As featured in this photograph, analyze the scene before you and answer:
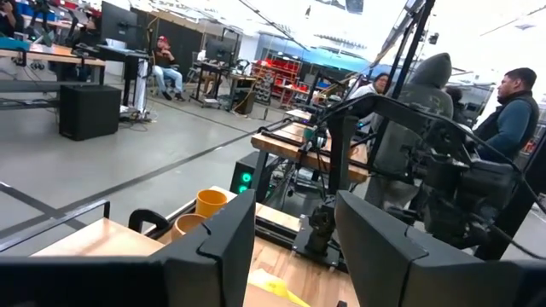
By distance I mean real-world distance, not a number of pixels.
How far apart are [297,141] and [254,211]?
2014mm

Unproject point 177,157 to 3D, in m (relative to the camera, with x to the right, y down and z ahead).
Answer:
(-1.208, 0.023, 3.441)

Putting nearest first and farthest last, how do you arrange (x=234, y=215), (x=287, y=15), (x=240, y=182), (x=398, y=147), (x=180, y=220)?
(x=234, y=215) → (x=180, y=220) → (x=398, y=147) → (x=240, y=182) → (x=287, y=15)

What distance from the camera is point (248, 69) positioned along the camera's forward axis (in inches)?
222.18

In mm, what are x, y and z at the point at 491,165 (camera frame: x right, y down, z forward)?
(392, 17, 493)

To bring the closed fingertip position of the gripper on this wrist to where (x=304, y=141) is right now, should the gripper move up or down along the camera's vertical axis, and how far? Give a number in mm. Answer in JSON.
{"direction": "up", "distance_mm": 120}

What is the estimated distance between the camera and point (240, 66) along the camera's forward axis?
18.590 ft

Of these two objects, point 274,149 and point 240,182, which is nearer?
point 274,149

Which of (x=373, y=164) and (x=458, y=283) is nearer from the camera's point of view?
(x=458, y=283)

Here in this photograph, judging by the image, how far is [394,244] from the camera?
0.208 ft

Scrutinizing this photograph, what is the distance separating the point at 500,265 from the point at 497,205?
1.924ft

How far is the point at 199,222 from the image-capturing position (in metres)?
0.69

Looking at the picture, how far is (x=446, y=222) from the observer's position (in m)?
0.53

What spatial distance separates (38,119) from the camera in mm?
3446

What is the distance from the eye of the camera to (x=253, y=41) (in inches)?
220.33

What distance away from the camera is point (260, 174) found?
2.15 meters

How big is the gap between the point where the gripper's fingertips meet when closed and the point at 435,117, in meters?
0.58

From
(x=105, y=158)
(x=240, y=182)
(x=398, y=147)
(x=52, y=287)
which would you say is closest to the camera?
(x=52, y=287)

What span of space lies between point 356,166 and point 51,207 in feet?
7.23

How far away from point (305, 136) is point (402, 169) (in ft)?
2.33

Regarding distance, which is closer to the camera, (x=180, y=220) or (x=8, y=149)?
(x=180, y=220)

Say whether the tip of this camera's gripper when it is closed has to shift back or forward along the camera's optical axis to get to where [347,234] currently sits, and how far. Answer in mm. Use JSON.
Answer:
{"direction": "back", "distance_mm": 20}

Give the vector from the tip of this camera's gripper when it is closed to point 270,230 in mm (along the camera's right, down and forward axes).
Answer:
(-24, 205, 713)

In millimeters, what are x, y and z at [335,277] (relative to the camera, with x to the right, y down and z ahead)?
(155, 312, 701)

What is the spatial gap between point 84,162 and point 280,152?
6.928 feet

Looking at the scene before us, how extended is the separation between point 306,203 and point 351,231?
2.78 meters

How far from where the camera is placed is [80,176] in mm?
2483
